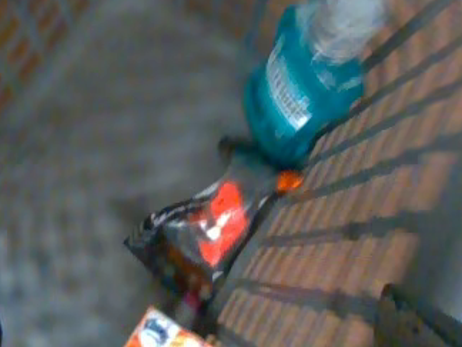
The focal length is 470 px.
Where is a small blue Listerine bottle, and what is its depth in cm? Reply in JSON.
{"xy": [305, 89], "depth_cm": 28.1}
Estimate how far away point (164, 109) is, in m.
0.396
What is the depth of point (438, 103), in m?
0.210
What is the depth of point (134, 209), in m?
0.371
